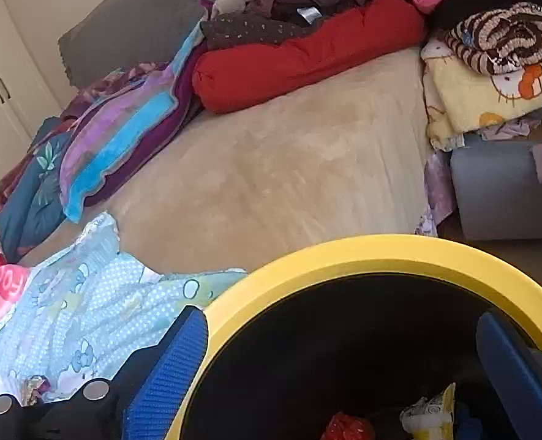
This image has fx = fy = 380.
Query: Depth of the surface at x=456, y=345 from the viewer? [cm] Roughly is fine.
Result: ~26 cm
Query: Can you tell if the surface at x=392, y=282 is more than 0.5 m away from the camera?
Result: no
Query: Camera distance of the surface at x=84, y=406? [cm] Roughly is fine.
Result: ~7 cm
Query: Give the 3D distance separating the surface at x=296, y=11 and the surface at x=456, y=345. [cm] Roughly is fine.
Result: ~78 cm
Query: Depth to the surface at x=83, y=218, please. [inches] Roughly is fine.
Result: ~31 in
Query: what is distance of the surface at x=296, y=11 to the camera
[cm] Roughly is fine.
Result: ~77 cm
